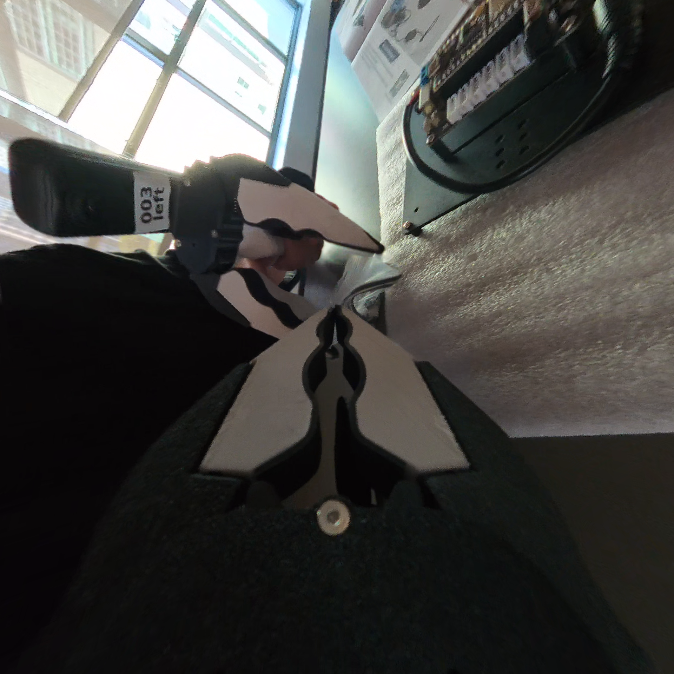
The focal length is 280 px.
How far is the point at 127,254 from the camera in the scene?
378mm

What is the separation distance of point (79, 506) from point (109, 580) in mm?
276

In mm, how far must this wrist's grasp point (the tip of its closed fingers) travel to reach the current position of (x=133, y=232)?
148

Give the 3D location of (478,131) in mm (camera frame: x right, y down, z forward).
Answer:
(75, -110, 151)

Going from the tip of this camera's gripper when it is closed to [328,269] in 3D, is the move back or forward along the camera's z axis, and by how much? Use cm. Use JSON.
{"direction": "forward", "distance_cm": 12.5}

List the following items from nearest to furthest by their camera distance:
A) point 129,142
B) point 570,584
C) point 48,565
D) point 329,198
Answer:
point 570,584
point 48,565
point 329,198
point 129,142

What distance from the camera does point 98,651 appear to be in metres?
0.038

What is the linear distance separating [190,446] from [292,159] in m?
2.655

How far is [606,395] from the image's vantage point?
0.093 m

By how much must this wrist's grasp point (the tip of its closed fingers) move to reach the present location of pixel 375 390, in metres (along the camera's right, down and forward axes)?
(0.012, 0.031, -0.068)

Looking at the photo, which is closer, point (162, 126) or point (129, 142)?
point (129, 142)

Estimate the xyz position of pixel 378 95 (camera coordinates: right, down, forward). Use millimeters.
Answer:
(43, -251, 293)

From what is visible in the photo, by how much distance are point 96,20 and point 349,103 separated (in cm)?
242.4

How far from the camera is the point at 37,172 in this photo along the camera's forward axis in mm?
130

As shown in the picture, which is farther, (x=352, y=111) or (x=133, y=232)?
(x=352, y=111)

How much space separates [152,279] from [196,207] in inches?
8.08

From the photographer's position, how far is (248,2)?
2947mm

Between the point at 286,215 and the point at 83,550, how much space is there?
0.306 metres

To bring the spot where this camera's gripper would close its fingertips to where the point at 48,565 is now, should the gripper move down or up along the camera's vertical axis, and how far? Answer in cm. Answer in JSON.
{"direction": "down", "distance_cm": 18.7}

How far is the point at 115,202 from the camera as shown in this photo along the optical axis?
0.166 metres

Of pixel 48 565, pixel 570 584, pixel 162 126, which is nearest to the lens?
pixel 570 584

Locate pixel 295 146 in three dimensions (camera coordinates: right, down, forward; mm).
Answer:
(-339, -1566, 2325)

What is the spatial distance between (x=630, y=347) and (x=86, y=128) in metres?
2.485

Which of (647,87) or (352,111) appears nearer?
(647,87)

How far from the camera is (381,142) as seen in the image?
0.838 feet

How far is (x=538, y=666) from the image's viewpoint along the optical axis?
0.037 metres

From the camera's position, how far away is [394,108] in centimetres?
25.5
